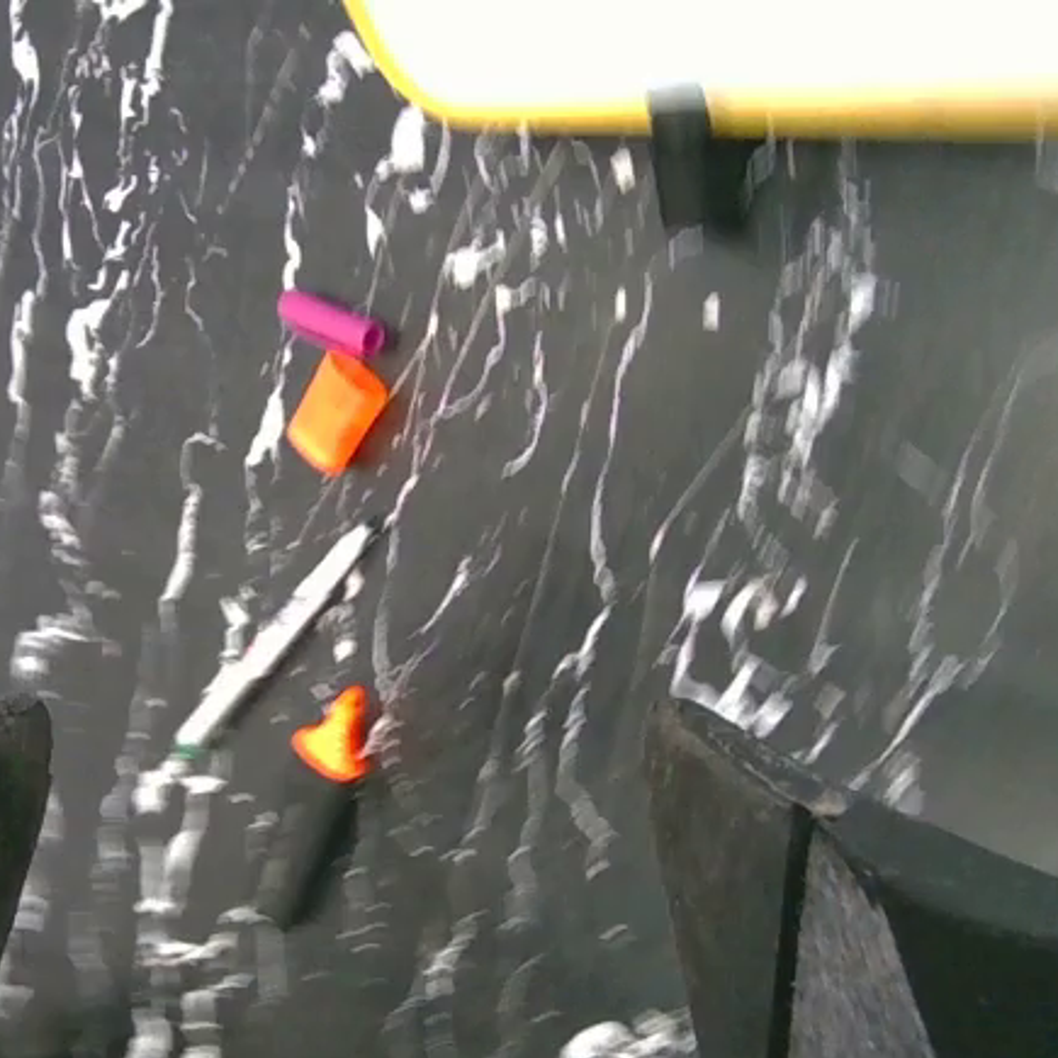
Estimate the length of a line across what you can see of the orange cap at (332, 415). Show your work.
Real span ≈ 3.6 cm
Edge pixels: (306, 458), (364, 365)
Span in the image = √((364 − 306)² + (458 − 365)²) = 110 px
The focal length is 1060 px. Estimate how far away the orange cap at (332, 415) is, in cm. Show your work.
Distance from the camera = focal length × real span ÷ span in the image = 1060 × 3.6 ÷ 110 = 34.7 cm
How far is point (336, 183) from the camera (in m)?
0.35
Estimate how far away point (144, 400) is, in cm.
42.8
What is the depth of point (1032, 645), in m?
0.23
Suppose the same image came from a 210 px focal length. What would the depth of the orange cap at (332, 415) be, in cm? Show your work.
Distance from the camera = focal length × real span ÷ span in the image = 210 × 3.6 ÷ 110 = 6.9 cm
